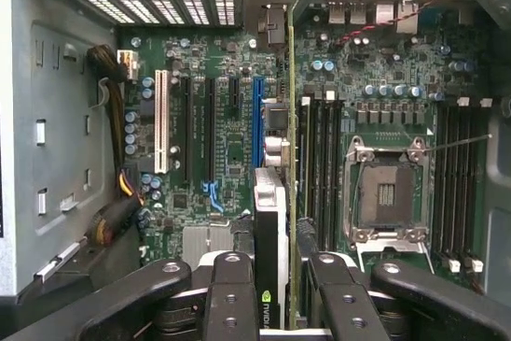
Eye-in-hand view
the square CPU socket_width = 0.047 m.
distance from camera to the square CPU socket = 0.325 m.
